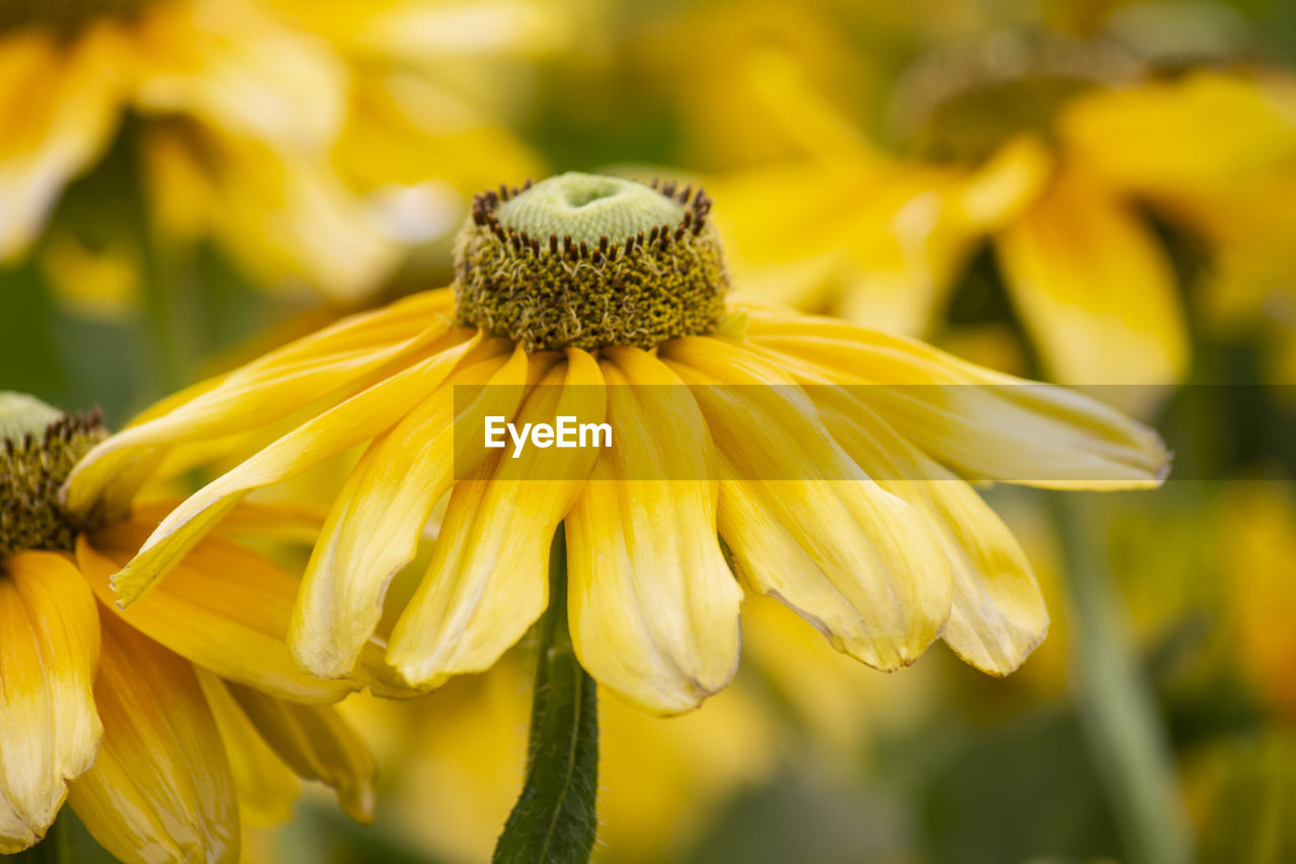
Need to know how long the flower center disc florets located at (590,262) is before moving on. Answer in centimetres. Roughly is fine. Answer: ~2 centimetres
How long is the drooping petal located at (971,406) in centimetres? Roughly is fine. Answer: ~3 centimetres
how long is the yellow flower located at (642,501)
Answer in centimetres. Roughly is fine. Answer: ~8 centimetres
